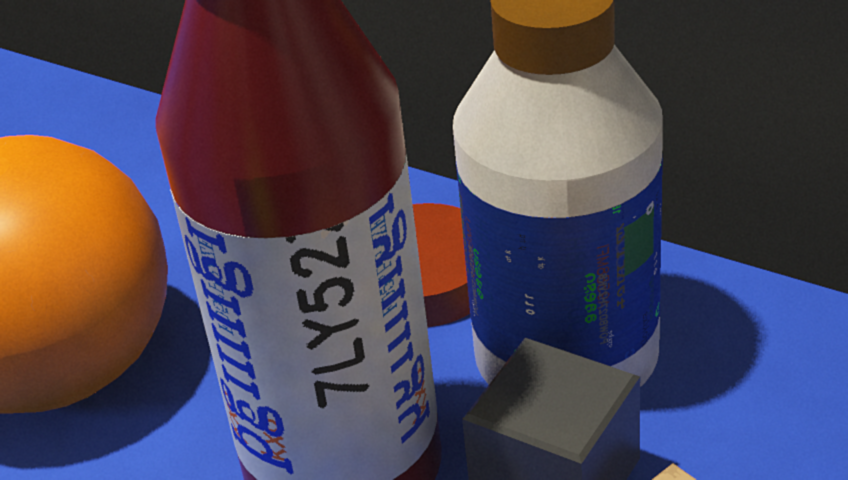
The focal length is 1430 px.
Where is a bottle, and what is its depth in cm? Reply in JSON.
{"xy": [561, 190], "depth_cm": 35.0}
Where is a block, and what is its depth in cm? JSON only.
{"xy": [554, 419], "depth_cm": 35.2}
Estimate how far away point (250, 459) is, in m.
0.366
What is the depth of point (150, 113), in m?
0.540
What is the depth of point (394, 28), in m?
0.666
